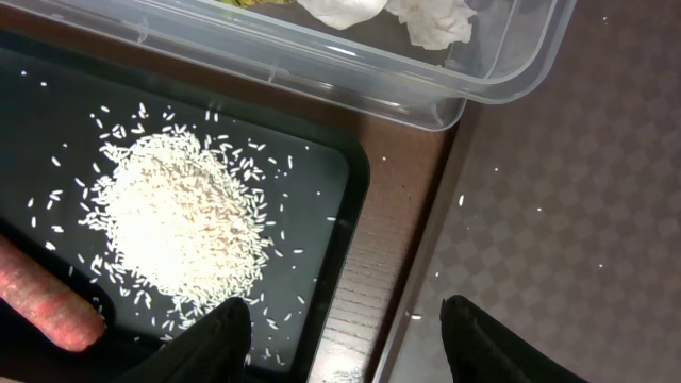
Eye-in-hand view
After a 0.08 metres push forward along its pointing axis, is the end effector still shy of the black tray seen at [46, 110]? True or false?
Answer: True
what's the in-plane offset to the black tray from the tool tip's line
I need it in metres.
Answer: Left 0.191 metres, up 0.023 metres
